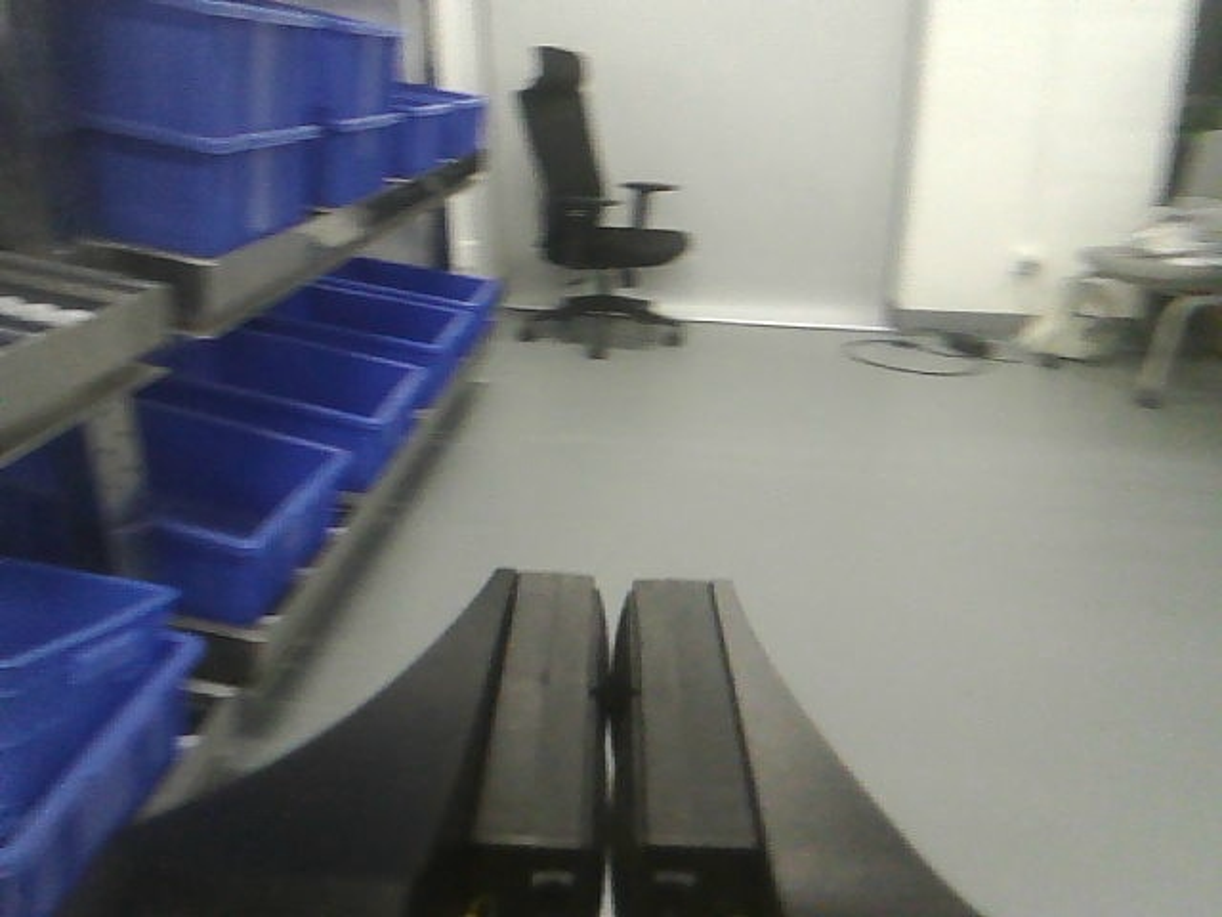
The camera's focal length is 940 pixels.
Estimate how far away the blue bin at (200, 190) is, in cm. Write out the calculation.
Actual size ≈ 12.9 cm
Edges: (198, 256), (203, 138)
Apparent size = √((203 − 198)² + (256 − 138)²) = 118 px
Distance = focal length × actual size ÷ apparent size = 940 × 12.9 ÷ 118 = 102.8 cm
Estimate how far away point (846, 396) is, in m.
3.167
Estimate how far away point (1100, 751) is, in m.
1.500
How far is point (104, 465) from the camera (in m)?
1.074
